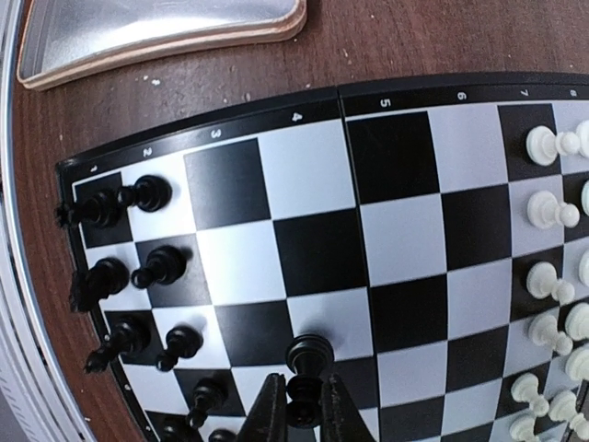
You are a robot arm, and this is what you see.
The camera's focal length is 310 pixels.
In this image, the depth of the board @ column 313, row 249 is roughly 5 inches.
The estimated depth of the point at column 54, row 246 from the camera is 6 inches.
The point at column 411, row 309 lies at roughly 5 inches from the camera.
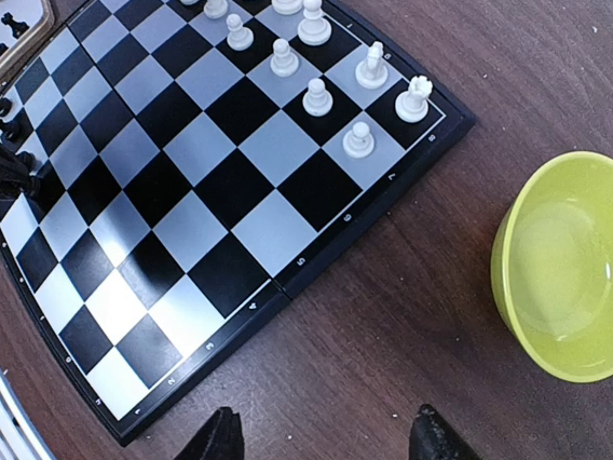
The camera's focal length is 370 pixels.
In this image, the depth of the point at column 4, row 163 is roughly 6 inches.
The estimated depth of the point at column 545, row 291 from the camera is 7 inches.
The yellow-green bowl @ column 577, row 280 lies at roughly 7 inches from the camera.
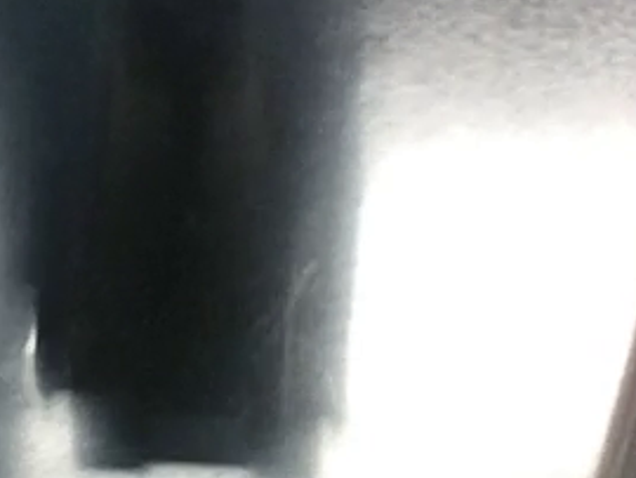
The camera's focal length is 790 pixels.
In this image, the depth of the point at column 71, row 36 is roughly 4 inches.
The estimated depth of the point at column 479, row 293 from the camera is 5 inches.
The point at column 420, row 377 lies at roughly 5 inches from the camera.
